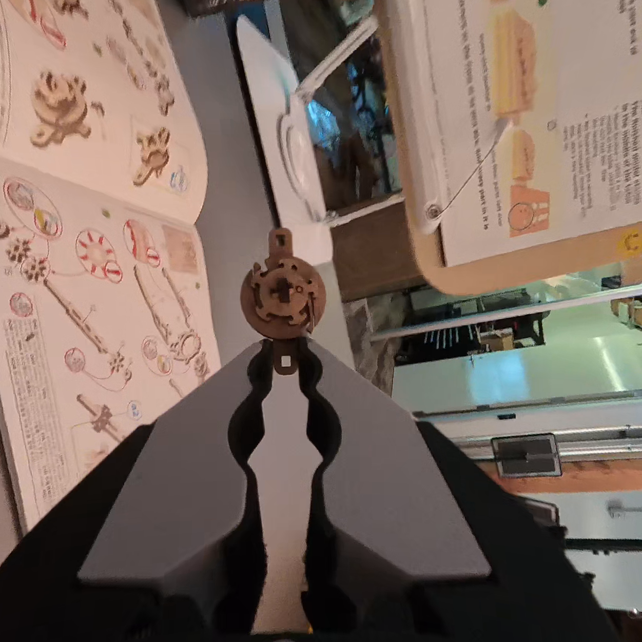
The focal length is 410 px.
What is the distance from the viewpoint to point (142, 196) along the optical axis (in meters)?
0.225

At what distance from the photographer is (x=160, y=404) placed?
0.207 meters

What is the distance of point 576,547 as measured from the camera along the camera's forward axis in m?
1.585

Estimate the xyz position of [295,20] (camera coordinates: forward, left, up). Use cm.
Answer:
(345.2, 21.6, 218.3)

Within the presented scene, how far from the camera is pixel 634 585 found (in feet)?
14.634

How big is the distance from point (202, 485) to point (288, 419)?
0.284 m

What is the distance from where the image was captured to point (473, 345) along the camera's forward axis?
5.064 meters

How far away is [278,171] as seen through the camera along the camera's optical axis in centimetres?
43.2

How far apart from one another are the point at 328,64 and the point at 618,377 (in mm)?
4511

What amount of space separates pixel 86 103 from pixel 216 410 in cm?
16.4

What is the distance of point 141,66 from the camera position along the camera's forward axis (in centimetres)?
23.3

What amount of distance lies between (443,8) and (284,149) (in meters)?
0.168

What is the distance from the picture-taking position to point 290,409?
359 mm

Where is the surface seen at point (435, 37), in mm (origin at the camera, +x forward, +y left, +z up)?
(361, -85, 211)

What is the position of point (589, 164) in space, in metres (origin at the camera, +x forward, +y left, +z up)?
(0.383, -0.219, 0.122)

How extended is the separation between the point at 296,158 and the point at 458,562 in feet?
1.501

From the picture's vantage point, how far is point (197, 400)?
10.0cm
